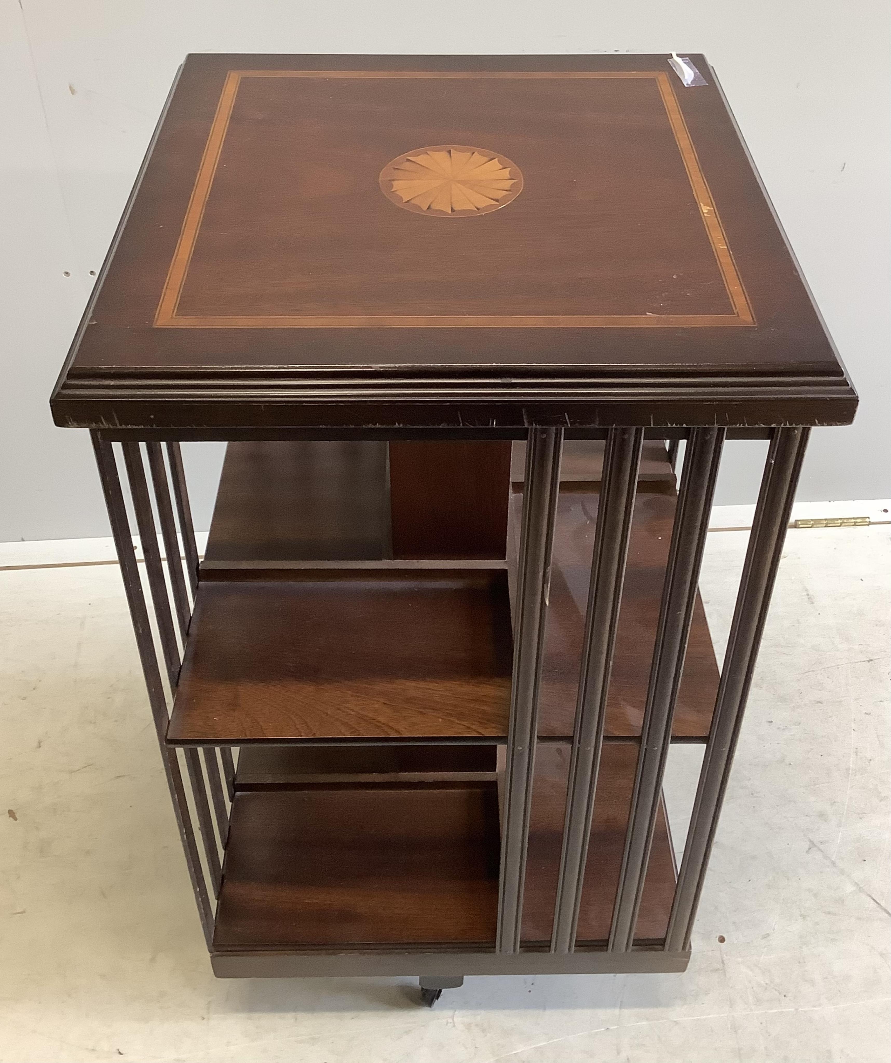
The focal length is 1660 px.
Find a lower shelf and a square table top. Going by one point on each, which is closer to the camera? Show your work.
Lower shelf: pixel (412, 854), depth ~ 154.7 cm
Square table top: pixel (448, 253), depth ~ 123.1 cm
Compare the depths: 123.1 < 154.7
Closer to the camera: square table top
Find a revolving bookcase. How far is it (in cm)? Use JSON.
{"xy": [441, 495], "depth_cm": 140.9}
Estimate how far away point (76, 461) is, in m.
2.045
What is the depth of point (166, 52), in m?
1.680
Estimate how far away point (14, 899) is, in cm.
166.6
